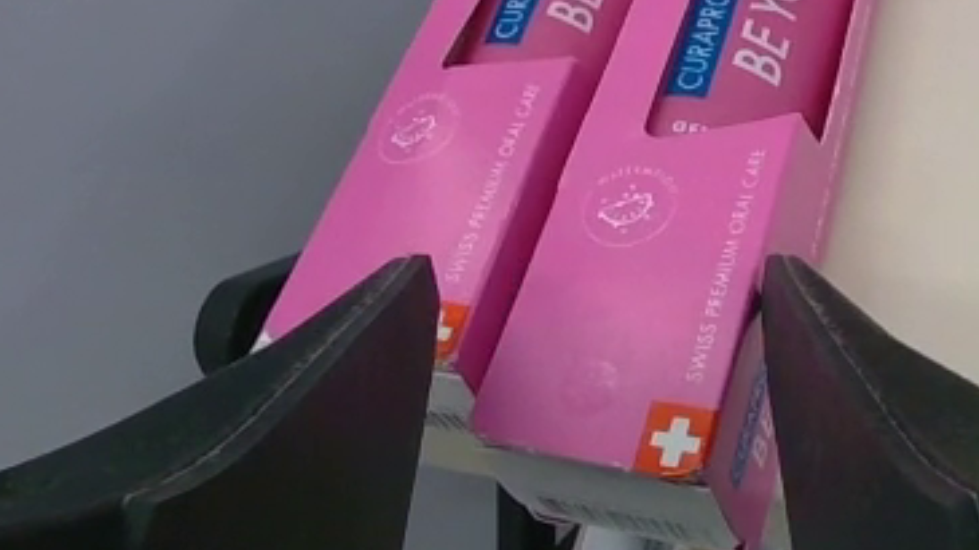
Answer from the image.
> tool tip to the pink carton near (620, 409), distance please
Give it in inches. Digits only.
0.7
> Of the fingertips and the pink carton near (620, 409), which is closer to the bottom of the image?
the pink carton near (620, 409)
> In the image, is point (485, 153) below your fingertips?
no
